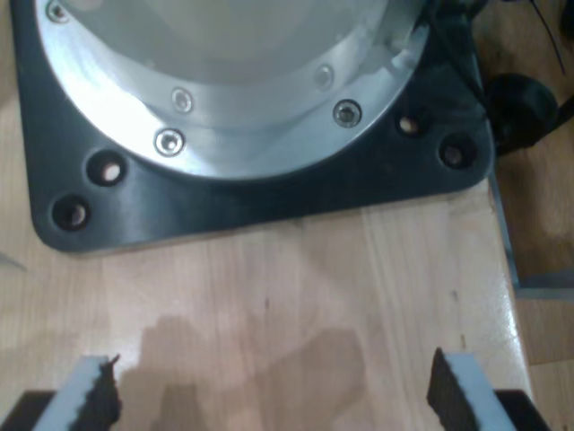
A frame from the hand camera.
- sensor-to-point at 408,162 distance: 175 mm
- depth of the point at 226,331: 172 mm
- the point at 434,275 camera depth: 175 mm
